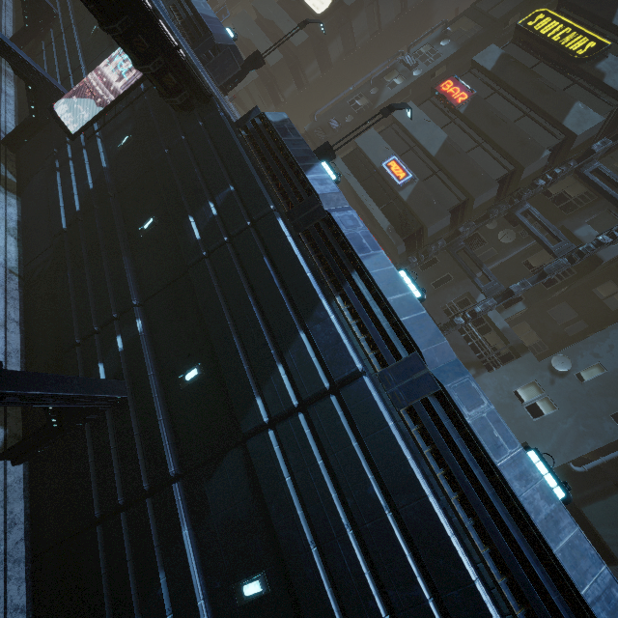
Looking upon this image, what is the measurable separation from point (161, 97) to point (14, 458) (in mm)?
14583

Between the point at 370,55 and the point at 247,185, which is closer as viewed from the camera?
the point at 247,185

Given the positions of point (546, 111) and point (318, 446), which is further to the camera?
point (546, 111)

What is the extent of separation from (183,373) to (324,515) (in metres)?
5.67

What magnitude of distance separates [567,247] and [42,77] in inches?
1135

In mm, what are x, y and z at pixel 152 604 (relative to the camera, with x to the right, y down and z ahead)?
(-3886, 7330, 7652)

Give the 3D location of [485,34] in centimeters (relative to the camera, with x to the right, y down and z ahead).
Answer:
(1301, -2028, 2281)

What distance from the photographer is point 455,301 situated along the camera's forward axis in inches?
789

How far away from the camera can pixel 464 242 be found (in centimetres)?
1827

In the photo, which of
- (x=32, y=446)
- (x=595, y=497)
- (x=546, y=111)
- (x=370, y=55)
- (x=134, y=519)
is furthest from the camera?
(x=370, y=55)

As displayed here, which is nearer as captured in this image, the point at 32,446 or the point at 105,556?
the point at 105,556

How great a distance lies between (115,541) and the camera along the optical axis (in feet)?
27.9

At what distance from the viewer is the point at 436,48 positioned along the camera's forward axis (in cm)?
2362

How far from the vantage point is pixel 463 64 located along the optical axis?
24141 mm

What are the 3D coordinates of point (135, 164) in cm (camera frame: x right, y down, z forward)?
(-778, -648, 1388)

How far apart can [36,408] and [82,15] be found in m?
26.6

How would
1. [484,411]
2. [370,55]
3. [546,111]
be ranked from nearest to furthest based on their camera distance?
[484,411] → [546,111] → [370,55]

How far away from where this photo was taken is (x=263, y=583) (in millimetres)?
7016

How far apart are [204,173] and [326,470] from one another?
35.8 feet

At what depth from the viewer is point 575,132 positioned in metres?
16.8

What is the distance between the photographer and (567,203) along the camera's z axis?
18797 mm

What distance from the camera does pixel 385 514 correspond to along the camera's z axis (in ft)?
21.3

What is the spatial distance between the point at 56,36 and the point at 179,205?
863 inches
